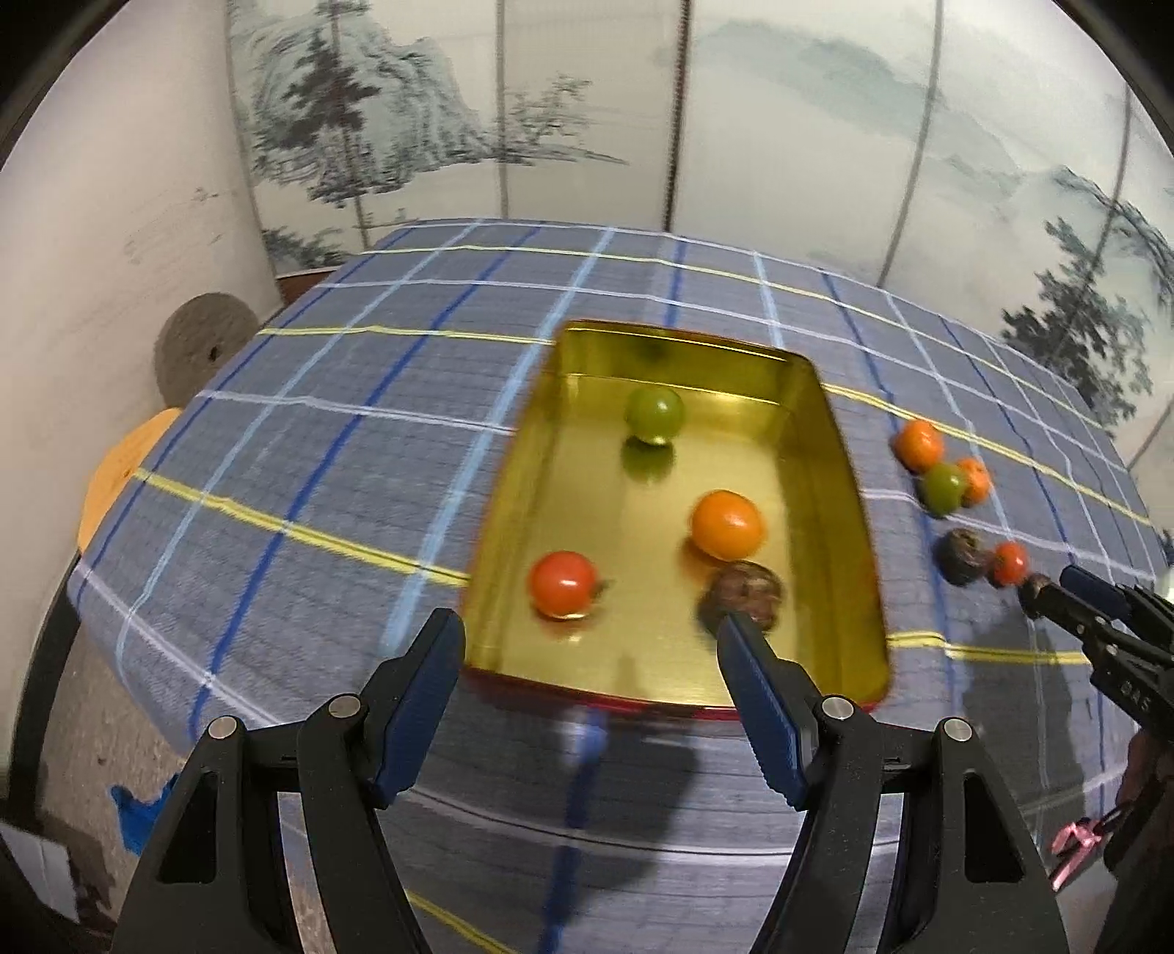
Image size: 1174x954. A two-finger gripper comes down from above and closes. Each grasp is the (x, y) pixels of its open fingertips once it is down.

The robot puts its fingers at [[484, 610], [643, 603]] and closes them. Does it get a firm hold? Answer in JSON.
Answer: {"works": false, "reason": "blocked"}

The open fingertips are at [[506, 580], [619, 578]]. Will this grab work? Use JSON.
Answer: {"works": false, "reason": "blocked"}

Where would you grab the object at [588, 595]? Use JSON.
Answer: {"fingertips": [[556, 652], [567, 548]]}

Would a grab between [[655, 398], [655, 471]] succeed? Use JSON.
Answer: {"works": true}

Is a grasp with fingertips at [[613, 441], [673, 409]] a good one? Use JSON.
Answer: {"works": true}

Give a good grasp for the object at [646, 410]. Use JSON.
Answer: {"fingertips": [[592, 415], [712, 436]]}

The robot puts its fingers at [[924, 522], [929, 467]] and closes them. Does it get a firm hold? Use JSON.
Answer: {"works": false, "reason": "blocked"}

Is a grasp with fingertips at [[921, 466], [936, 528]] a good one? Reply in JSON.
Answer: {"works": false, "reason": "blocked"}

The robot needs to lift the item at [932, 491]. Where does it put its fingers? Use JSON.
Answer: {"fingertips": [[903, 469], [966, 526]]}

